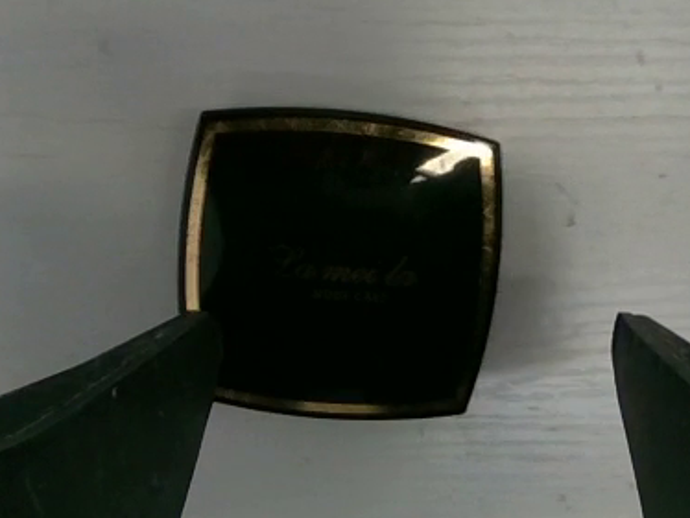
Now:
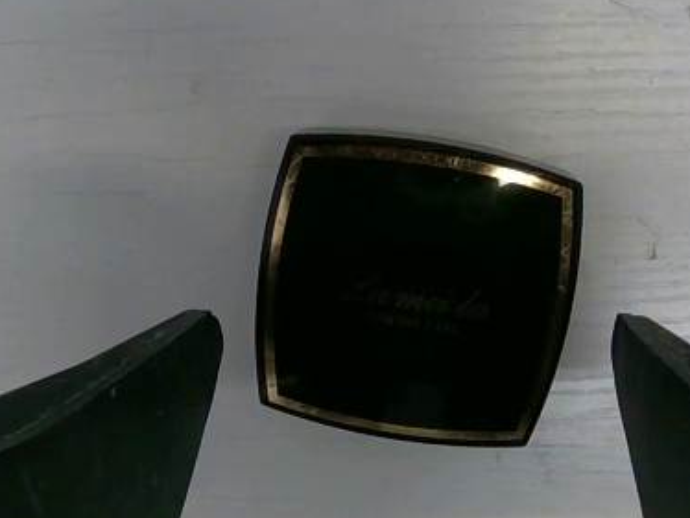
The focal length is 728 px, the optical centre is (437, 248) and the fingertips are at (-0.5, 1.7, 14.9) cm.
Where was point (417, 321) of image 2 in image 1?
[345, 293]
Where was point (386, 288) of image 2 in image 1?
[311, 262]
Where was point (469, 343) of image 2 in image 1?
[397, 310]
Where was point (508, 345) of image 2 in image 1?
[436, 309]
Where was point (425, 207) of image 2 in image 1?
[345, 174]
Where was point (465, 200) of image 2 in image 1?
[386, 166]
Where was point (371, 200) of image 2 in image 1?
[289, 171]
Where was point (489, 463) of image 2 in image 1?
[414, 437]
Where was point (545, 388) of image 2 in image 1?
[479, 353]
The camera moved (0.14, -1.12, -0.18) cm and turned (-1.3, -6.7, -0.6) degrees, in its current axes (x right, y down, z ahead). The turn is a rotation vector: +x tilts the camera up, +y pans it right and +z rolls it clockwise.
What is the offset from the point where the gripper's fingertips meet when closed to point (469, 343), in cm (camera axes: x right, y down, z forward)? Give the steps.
In image 1: (397, 310)
Lens distortion: small
Without the rotation = (397, 310) rotated by (1.3, 6.7, 0.6) degrees = (482, 293)
Parallax in y = 293 − 343 = -50 px
Pixels from centre = 293 − 248 = 45 px
Depth = (focal length × move down − pixels from centre × move ahead) ÷ parallax = (728 × (-1.12) − 45 × (-0.18)) ÷ (-50) = (-815.36 − (-8.1)) ÷ (-50) = -807.26 ÷ (-50) = 16.1 cm
Right of the camera = (x − centre x) × depth ÷ focal length = (469 − 437) × 16.1 ÷ 728 = 0.7 cm
Down from the camera = (y − centre y) × depth ÷ focal length = (343 − 248) × 16.1 ÷ 728 = 2.1 cm
Offset = (right, down, depth) − fingertips = (0.7, 2.1, 16.1) − (-0.5, 1.7, 14.9) = (1.2, 0.4, 1.2) cm
Between the fingers? maybe
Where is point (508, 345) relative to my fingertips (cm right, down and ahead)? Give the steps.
In image 1: (436, 309)
Lens distortion: small
Without the rotation = (436, 309) rotated by (1.3, 6.7, 0.6) degrees = (521, 293)
Parallax in y = 293 − 345 = -52 px
Pixels from centre = 293 − 248 = 45 px
Depth = (focal length × move down − pixels from centre × move ahead) ÷ parallax = (728 × (-1.12) − 45 × (-0.18)) ÷ (-52) = (-815.36 − (-8.1)) ÷ (-52) = -807.26 ÷ (-52) = 15.5 cm
Right of the camera = (x − centre x) × depth ÷ focal length = (508 − 437) × 15.5 ÷ 728 = 1.5 cm
Down from the camera = (y − centre y) × depth ÷ focal length = (345 − 248) × 15.5 ÷ 728 = 2.1 cm
Offset = (right, down, depth) − fingertips = (1.5, 2.1, 15.5) − (-0.5, 1.7, 14.9) = (2.0, 0.4, 0.6) cm
Between the fingers? maybe
